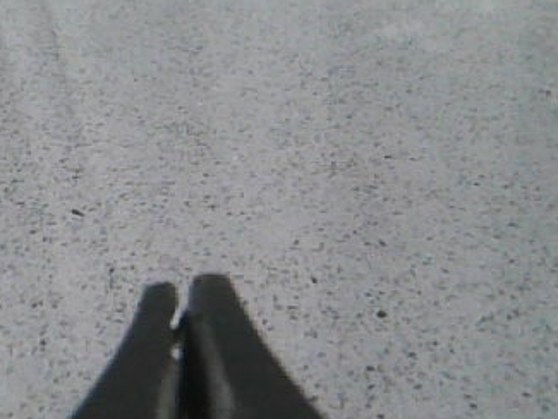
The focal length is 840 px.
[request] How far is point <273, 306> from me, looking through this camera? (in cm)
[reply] It's about 29.7 centimeters away.
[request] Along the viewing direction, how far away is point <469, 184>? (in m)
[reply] It's 0.356 meters away.
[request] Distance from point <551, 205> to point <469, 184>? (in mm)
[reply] I get 31 millimeters.
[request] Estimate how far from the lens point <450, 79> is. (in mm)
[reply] Estimated at 425 millimeters.
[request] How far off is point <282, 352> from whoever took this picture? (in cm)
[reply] 28.1 centimeters, roughly.
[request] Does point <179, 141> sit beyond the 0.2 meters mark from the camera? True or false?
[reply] True.
